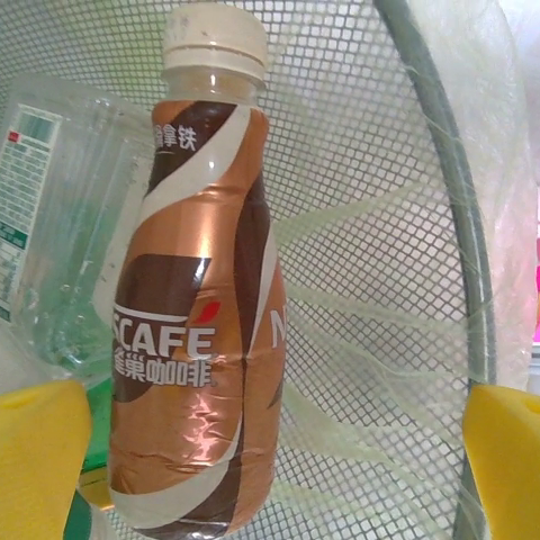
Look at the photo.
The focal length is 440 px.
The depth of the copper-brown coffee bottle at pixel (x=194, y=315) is 126 mm.
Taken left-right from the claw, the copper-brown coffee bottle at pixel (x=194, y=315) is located 24 mm to the left.
